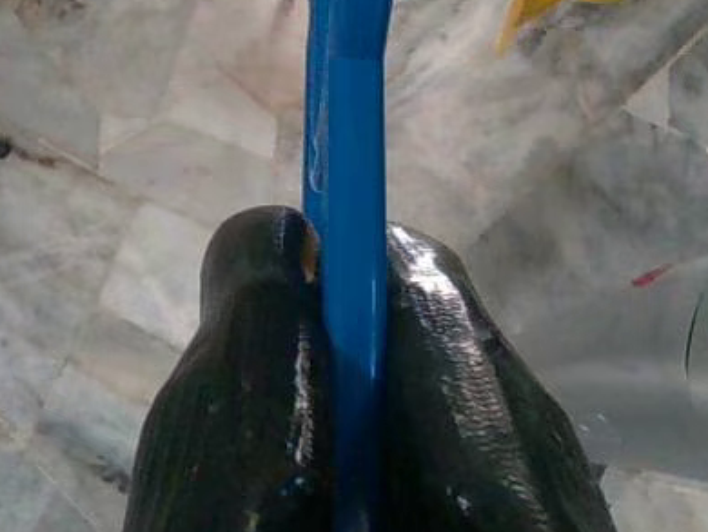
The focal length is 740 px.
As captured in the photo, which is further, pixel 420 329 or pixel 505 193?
pixel 505 193

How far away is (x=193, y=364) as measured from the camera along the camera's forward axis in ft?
0.206

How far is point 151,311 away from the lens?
833 mm

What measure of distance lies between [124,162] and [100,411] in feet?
1.019

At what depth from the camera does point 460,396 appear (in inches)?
2.51

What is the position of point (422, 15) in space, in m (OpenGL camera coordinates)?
(0.099, 0.366, -1.068)

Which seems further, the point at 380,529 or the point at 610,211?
the point at 610,211

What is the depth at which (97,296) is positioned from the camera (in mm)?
829

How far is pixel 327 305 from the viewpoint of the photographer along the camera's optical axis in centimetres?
6.9

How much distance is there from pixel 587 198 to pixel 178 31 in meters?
0.591

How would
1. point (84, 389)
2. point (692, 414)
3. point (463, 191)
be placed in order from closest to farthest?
point (692, 414) → point (84, 389) → point (463, 191)

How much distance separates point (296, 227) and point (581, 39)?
43.73 inches

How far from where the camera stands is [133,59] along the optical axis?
97.0 centimetres

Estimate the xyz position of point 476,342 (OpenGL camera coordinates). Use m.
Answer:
(0.011, -0.007, -0.068)

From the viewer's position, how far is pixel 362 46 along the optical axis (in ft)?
0.226

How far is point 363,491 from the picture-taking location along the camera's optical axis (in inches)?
2.58

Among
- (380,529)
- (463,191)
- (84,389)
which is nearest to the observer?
(380,529)

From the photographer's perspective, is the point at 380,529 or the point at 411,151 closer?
the point at 380,529

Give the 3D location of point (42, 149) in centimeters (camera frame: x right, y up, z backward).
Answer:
(-39.3, 14.6, -89.5)

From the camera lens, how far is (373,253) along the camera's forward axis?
70mm

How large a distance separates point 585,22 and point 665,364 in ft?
2.964

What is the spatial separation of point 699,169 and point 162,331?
0.721 metres

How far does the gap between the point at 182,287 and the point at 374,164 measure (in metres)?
0.804
